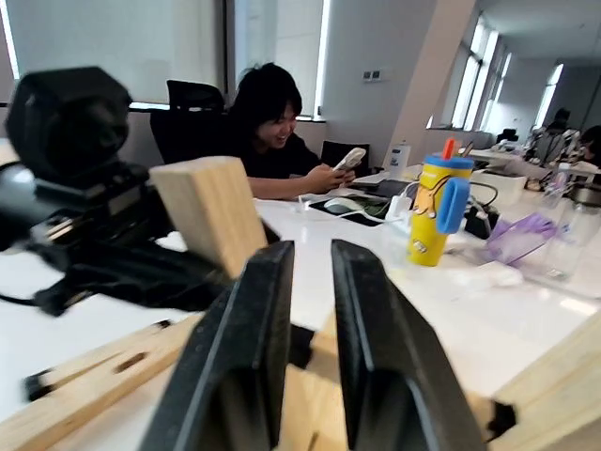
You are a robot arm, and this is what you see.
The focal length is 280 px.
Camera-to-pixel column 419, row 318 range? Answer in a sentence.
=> Judging by eye, pixel column 419, row 318 is 64 mm from the camera.
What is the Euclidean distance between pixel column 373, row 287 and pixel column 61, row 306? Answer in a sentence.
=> The distance from pixel column 373, row 287 to pixel column 61, row 306 is 163 mm.
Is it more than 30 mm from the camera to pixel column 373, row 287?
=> Yes
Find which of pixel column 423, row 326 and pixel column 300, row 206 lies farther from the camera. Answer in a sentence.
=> Between pixel column 423, row 326 and pixel column 300, row 206, the more distant from the lens is pixel column 300, row 206.
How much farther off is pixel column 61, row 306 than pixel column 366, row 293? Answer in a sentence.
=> Compared with pixel column 366, row 293, pixel column 61, row 306 is farther from the lens by 81 mm.
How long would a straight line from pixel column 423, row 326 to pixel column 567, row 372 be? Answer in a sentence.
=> The actual distance between pixel column 423, row 326 and pixel column 567, row 372 is close to 110 mm.
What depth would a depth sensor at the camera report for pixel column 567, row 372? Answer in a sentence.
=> Pixel column 567, row 372 has a depth from the camera of 120 mm.
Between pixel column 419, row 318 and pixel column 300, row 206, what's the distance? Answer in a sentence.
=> Measured point to point, pixel column 419, row 318 and pixel column 300, row 206 are 762 mm apart.
